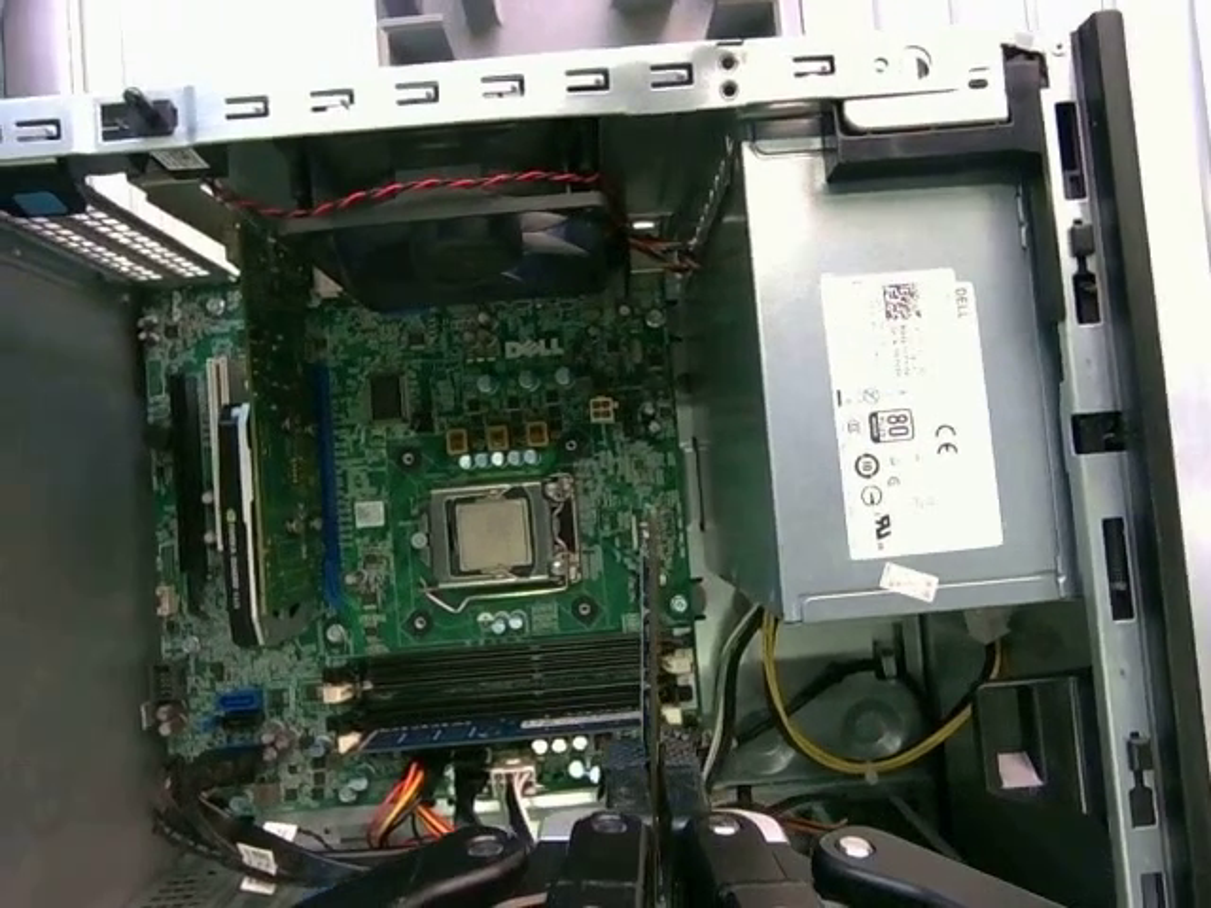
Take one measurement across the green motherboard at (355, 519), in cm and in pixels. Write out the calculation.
Actual size ≈ 24.0 cm
Endpoints: (156, 524), (682, 511)
Size in the image = √((682 − 156)² + (524 − 511)²) = 526 px
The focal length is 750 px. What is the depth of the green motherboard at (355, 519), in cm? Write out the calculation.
Distance = focal length × actual size / size in the image = 750 × 24.0 / 526 = 34.2 cm
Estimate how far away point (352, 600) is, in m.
0.34
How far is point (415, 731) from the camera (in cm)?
32.3
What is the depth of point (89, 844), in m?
0.29
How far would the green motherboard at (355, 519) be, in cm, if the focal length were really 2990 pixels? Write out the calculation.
Distance = focal length × actual size / size in the image = 2990 × 24.0 / 526 = 136.4 cm
